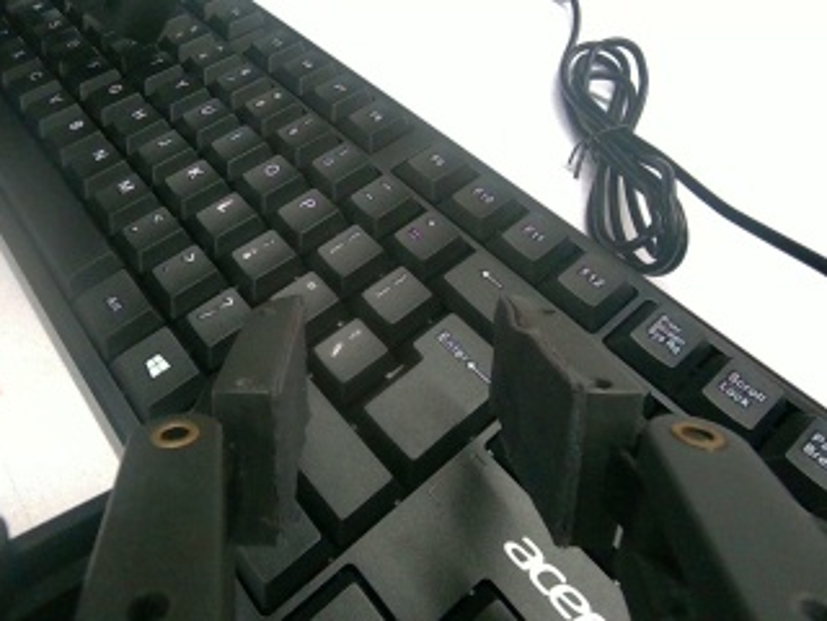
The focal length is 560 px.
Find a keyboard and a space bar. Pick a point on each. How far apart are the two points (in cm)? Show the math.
Keyboard: at (205, 174), depth ≈ 16.9 cm
Space bar: at (71, 244), depth ≈ 15.9 cm
Difference in the image plane ≈ 4.2 cm
Depth difference = 16.9 - 15.9 = 1.0 cm
Straight-line distance = sqrt(difference in the image plane^2 + depth difference^2) = sqrt(4.2^2 + 1.0^2) = 4.3 cm
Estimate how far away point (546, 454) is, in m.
0.079
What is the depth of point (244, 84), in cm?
19.3
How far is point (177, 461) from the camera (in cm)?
6.5
